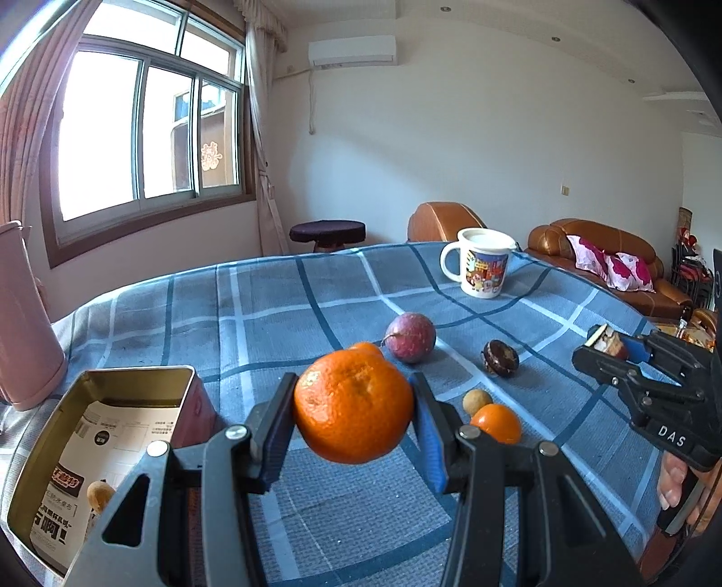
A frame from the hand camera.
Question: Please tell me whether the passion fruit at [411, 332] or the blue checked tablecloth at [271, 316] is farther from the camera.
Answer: blue checked tablecloth

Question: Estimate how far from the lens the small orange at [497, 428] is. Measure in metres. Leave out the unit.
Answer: 0.158

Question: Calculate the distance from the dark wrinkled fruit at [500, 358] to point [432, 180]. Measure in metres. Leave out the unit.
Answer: 2.364

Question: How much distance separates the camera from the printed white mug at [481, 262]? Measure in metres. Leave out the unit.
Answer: 0.388

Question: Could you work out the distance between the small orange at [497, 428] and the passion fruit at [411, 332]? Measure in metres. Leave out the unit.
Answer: 0.122

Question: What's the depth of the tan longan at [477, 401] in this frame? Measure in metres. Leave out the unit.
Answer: 0.194

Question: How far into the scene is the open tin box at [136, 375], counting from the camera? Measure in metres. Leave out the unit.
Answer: 0.184

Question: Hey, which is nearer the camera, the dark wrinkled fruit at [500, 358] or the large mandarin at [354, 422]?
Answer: large mandarin

